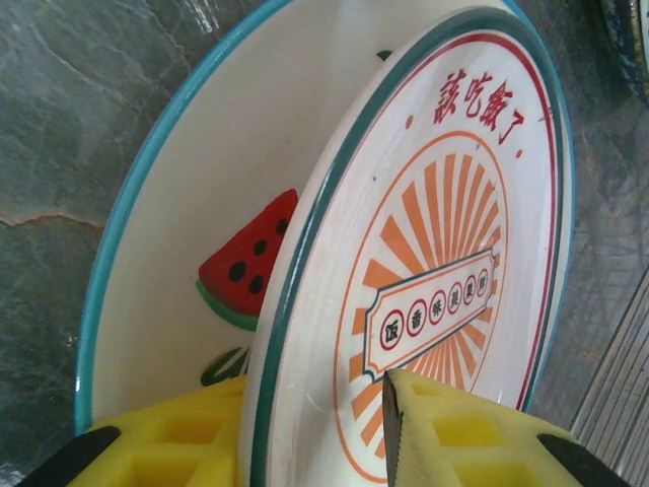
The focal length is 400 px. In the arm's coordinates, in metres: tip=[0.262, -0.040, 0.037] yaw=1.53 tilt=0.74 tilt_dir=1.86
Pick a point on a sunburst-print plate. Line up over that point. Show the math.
Sunburst-print plate: pixel (424, 269)
Where the gripper would land: (324, 392)
Offset right in the picture ≈ 0.045 m
Offset up in the picture ≈ 0.020 m
Picture right, in the arm's axes = (cos(yaw), sin(yaw)) = (cos(1.53), sin(1.53)) = (0.041, 0.999)
Picture up, in the arm's axes = (-sin(yaw), cos(yaw)) = (-0.999, 0.041)
Move = offset right × picture right + offset up × picture up = 0.045 × (0.041, 0.999) + 0.020 × (-0.999, 0.041) = (-0.018, 0.046) m
Goal = tip + move = (0.262, -0.040) + (-0.018, 0.046) = (0.244, 0.006) m
Length of the move = √((-0.018)² + 0.046²) = 0.049 m
Lined up to begin with (within 0.02 m)? 0.049 ≥ 0.02, so no
